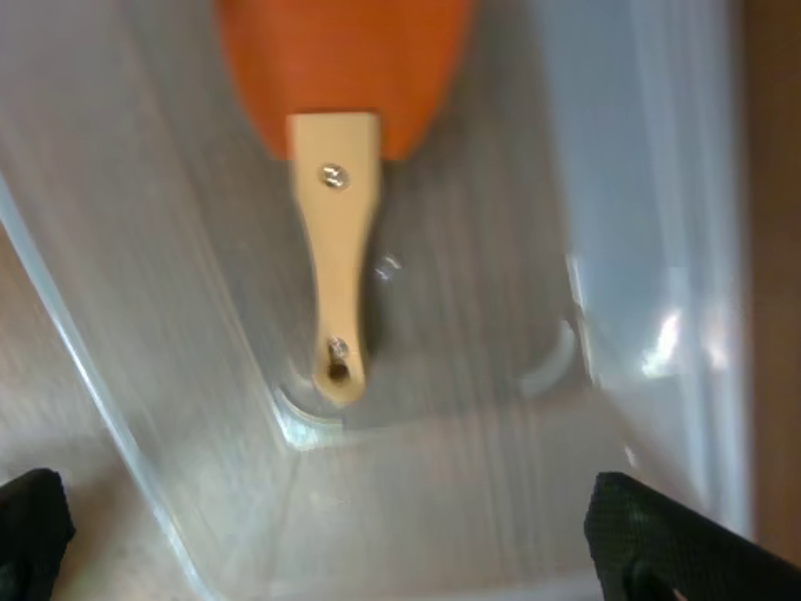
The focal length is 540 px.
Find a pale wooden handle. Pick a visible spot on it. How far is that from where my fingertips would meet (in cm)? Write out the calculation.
Where the fingertips would meet: pixel (321, 497), depth ≈ 9.5 cm
Pale wooden handle: pixel (332, 136), depth ≈ 21.4 cm
Forward = object depth − fingertip depth = 21.4 − 9.5 = 11.9 cm
Right of the fingertips ≈ 0.4 cm
Down from the fingertips ≈ -9.9 cm
Straight-line distance = √(forward² + right² + down²) = √(11.9² + 0.4² + (-9.9)²) = 15.5 cm
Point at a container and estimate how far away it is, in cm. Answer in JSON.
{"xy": [554, 261], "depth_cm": 24.2}
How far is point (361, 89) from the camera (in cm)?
20.8
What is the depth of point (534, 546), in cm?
29.7
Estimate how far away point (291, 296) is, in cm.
26.4
